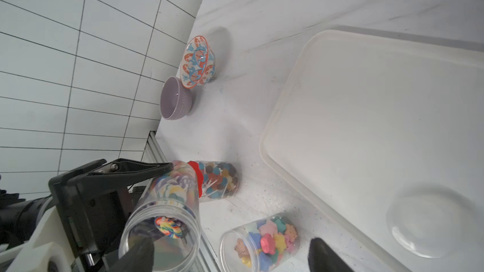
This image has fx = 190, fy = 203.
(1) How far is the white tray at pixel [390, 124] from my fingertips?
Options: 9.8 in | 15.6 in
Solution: 9.8 in
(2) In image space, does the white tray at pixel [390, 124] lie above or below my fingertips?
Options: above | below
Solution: above
